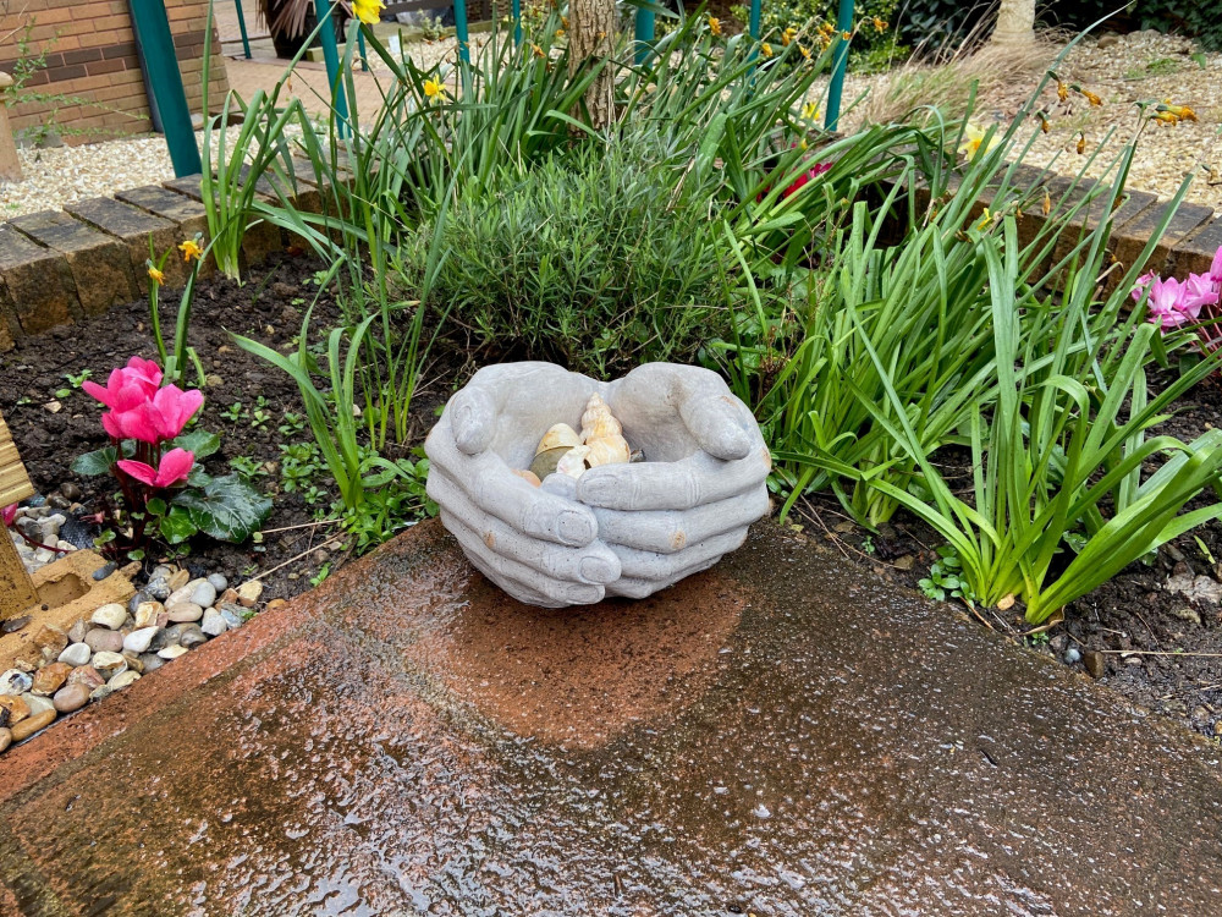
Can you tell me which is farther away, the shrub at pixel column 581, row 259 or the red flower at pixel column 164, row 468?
shrub
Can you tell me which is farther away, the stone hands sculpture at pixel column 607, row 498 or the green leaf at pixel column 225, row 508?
green leaf
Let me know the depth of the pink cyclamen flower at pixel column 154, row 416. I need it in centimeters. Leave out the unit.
95.4
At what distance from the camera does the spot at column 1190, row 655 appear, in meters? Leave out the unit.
0.951
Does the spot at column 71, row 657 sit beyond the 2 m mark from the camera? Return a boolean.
false
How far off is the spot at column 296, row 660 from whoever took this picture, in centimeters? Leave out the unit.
90.5
